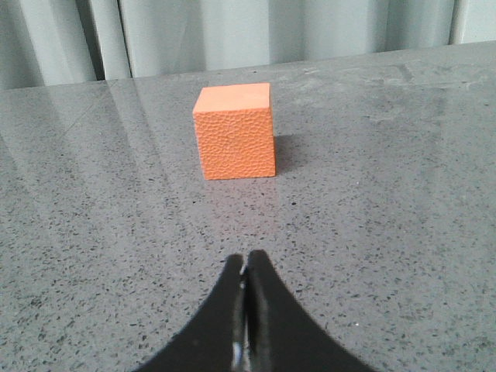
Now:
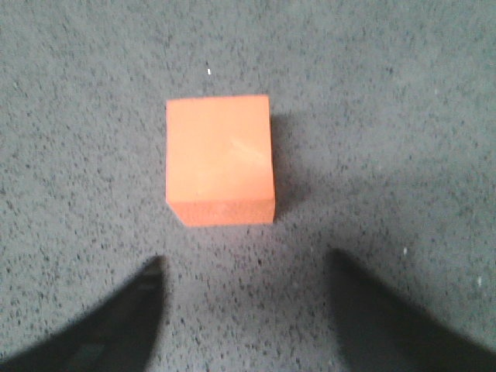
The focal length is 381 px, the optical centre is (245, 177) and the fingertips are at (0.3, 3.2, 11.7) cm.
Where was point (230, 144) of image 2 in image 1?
[241, 96]
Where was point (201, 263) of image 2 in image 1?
[213, 195]
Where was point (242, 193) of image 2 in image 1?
[247, 106]
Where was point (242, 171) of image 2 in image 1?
[248, 101]
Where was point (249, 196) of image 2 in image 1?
[252, 107]
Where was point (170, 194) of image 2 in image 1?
[196, 110]
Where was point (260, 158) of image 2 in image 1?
[262, 96]
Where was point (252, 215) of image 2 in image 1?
[257, 157]
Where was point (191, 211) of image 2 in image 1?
[209, 136]
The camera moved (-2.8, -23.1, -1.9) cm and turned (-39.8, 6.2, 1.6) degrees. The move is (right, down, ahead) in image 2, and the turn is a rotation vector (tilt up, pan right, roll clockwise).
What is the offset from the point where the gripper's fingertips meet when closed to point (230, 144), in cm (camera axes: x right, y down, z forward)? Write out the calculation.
In image 1: (241, 96)
Lens distortion: small
Corrected for the turn = (241, 96) rotated by (39.8, -6.2, -1.6) degrees = (174, -310)
Shift in y = -310 - 144 = -454 px
Pixels from centre = -310 - 177 = -487 px
Depth = (focal length * move down - pixels from centre * move ahead) / shift = (381 * (-23.1) - (-487) * (-1.9)) / (-454) = (-8801.1 - 925.3) / (-454) = -9726.4 / (-454) = 21.4 cm
Right of the camera = (x - centre x) * depth / focal length = (230 - 245) * 21.4 / 381 = -0.8 cm
Down from the camera = (y - centre y) * depth / focal length = (144 - 177) * 21.4 / 381 = -1.9 cm
From the fingertips = (right, down, depth) - fingertips = (-0.8, -1.9, 21.4) - (0.3, 3.2, 11.7) = (-1.1, -5.1, 9.7) cm
Between the fingers? no
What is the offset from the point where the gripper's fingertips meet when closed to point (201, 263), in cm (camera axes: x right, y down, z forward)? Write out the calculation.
In image 1: (213, 195)
Lens distortion: small
Corrected for the turn = (213, 195) rotated by (39.8, -6.2, -1.6) degrees = (152, -112)
Shift in y = -112 - 263 = -375 px
Pixels from centre = -112 - 177 = -289 px
Depth = (focal length * move down - pixels from centre * move ahead) / shift = (381 * (-23.1) - (-289) * (-1.9)) / (-375) = (-8801.1 - 549.1) / (-375) = -9350.2 / (-375) = 24.9 cm
Right of the camera = (x - centre x) * depth / focal length = (201 - 245) * 24.9 / 381 = -2.9 cm
Down from the camera = (y - centre y) * depth / focal length = (263 - 177) * 24.9 / 381 = 5.6 cm
From the fingertips = (right, down, depth) - fingertips = (-2.9, 5.6, 24.9) - (0.3, 3.2, 11.7) = (-3.2, 2.4, 13.2) cm
Between the fingers? no
